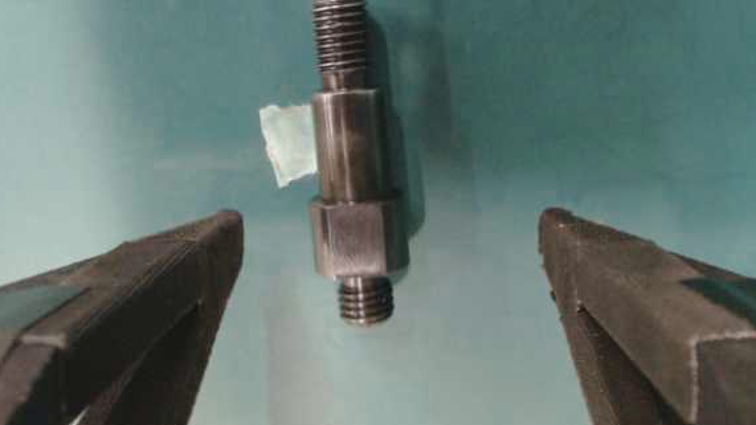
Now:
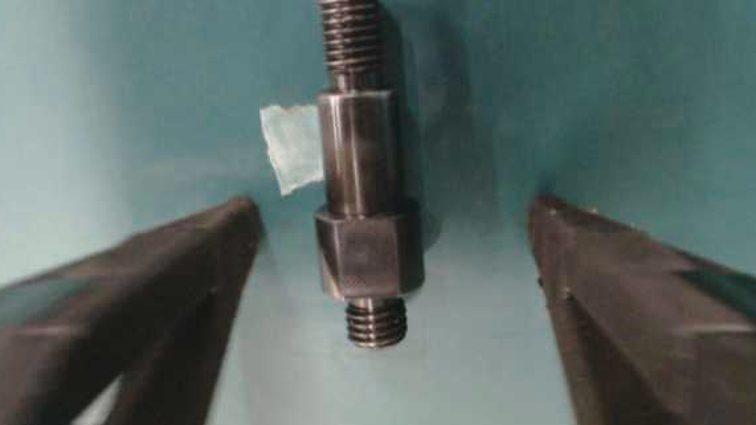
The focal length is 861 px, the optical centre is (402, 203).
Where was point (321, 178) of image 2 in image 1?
[314, 170]
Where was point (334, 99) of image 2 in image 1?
[326, 97]
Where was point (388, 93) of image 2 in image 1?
[375, 91]
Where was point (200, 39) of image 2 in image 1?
[205, 43]
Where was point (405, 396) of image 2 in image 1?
[394, 371]
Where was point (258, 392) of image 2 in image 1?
[259, 368]
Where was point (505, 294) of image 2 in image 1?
[484, 276]
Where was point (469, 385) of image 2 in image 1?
[452, 361]
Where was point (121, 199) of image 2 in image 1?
[133, 189]
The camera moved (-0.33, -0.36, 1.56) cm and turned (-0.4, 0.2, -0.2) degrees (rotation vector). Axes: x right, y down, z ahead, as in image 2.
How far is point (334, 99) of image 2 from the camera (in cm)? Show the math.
Same point in image 1: (326, 97)
Lens distortion: small
Without the rotation = (326, 97) rotated by (0.4, -0.2, 0.2) degrees = (323, 91)
Disparity in x = 323 - 334 = -11 px
Pixels from centre = 323 - 402 = -79 px
Depth = (focal length × move right - pixels from centre × move ahead) / disparity = (861 × (-0.33) - (-79) × 1.56) / (-11) = (-284.13 - (-123.24)) / (-11) = -160.89 / (-11) = 14.6 cm
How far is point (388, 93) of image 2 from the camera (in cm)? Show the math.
Same point in image 1: (375, 91)
Lens distortion: small
Without the rotation = (375, 91) rotated by (0.4, -0.2, 0.2) degrees = (372, 85)
Disparity in x = 372 - 388 = -16 px
Pixels from centre = 372 - 402 = -30 px
Depth = (focal length × move right - pixels from centre × move ahead) / disparity = (861 × (-0.33) - (-30) × 1.56) / (-16) = (-284.13 - (-46.8)) / (-16) = -237.33 / (-16) = 14.8 cm
